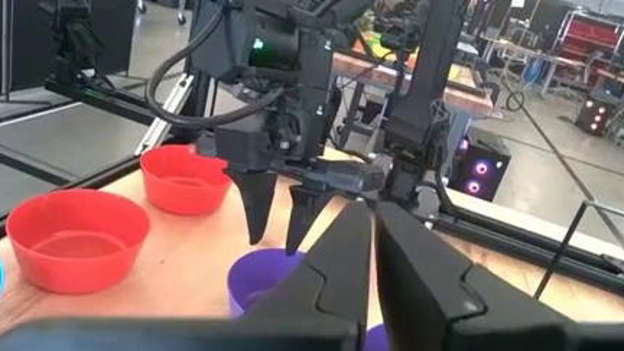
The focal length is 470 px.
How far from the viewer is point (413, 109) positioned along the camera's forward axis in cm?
63.9

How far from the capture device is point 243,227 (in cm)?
72.7

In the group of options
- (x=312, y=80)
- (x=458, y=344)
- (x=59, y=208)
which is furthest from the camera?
(x=59, y=208)

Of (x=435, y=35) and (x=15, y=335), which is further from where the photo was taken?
(x=435, y=35)

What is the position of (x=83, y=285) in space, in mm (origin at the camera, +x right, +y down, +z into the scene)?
(-237, 114, 499)

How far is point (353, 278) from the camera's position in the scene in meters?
0.07

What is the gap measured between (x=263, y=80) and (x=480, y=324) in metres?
0.35

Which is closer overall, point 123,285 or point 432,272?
point 432,272

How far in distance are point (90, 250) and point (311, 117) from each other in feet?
1.12

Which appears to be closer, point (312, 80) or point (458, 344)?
point (458, 344)

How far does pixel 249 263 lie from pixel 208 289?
3.81 inches

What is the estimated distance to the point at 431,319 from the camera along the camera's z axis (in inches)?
2.69

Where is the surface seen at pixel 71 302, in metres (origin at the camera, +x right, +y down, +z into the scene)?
(-0.247, 0.131, 0.495)

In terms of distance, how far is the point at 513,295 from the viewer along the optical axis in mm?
66

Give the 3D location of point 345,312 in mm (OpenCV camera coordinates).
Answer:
(4, 18, 61)

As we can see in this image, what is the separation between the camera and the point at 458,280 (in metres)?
0.07

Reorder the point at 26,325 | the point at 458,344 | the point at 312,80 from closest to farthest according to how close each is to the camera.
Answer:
the point at 26,325 < the point at 458,344 < the point at 312,80

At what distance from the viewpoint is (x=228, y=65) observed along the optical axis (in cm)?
36.8

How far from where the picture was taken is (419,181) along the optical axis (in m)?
0.68

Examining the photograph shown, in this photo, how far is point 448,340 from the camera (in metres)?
0.06

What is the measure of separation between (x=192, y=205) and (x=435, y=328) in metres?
0.66

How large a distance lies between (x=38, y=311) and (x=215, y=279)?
0.19 metres

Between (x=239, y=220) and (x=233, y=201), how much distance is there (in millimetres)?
66
